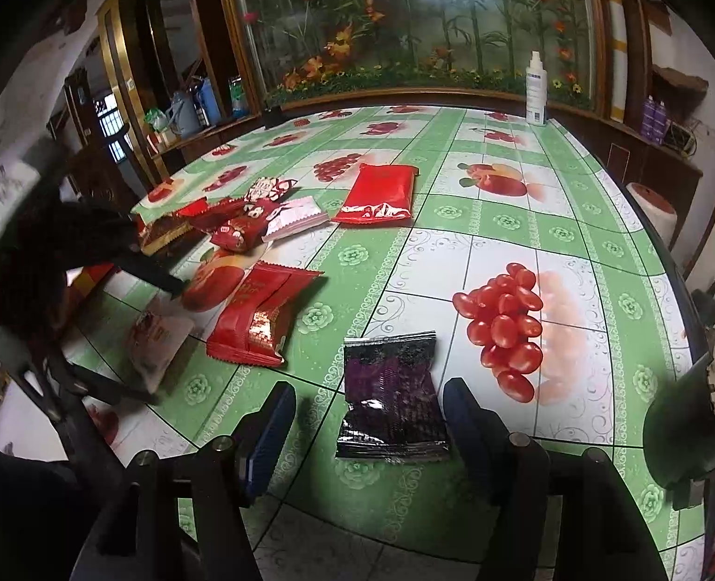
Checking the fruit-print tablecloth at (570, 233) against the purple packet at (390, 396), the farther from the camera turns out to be the fruit-print tablecloth.
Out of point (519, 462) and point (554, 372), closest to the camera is point (519, 462).
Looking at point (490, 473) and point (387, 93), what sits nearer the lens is point (490, 473).
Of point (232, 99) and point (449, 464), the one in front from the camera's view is point (449, 464).
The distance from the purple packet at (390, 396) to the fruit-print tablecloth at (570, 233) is twenty centimetres.
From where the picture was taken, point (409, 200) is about twenty-three centimetres away.
